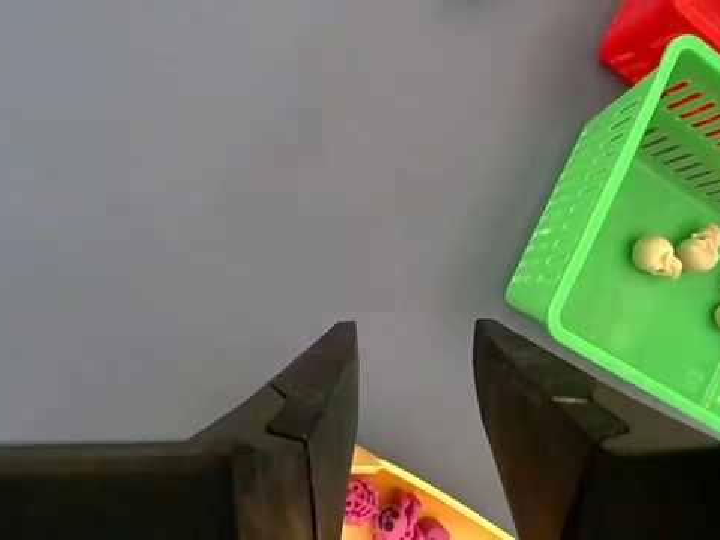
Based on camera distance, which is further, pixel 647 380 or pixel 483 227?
pixel 483 227

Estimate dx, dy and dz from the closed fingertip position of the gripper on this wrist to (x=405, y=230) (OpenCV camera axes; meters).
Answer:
(0.007, -0.035, 0.089)

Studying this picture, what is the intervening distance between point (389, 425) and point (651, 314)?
0.133 meters

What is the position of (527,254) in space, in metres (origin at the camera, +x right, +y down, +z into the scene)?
(0.070, -0.007, 0.204)

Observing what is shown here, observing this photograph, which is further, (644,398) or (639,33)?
(644,398)

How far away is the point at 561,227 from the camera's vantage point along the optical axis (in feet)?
0.586

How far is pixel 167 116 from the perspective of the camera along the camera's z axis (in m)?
0.176

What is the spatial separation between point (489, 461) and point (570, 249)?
102 mm

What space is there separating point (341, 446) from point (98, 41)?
167mm

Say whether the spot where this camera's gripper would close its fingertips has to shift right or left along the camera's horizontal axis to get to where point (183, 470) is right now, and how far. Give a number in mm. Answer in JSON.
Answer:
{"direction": "left", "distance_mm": 25}

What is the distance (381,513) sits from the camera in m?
0.190

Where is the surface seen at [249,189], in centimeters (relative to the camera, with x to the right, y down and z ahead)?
(-4.1, -3.0, 18.4)

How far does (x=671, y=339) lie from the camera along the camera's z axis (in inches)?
8.93

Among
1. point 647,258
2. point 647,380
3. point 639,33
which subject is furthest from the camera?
point 647,258

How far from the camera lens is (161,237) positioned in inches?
6.97

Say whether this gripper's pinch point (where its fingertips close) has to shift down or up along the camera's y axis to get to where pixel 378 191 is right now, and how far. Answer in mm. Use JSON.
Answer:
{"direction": "up", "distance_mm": 50}

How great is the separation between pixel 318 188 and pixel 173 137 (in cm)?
5.6

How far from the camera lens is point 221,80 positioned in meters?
0.180

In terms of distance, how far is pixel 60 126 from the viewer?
0.553ft

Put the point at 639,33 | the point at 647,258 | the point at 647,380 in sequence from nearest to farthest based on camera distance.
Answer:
1. the point at 647,380
2. the point at 639,33
3. the point at 647,258

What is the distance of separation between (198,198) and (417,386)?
0.113m

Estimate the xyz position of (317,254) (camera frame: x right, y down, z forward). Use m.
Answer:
(-0.016, -0.006, 0.190)

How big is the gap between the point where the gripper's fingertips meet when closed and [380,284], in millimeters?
88

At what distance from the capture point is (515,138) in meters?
0.208

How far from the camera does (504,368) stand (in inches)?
3.39

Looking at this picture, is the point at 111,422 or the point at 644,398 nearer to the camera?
the point at 111,422

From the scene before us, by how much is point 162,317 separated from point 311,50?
0.376ft
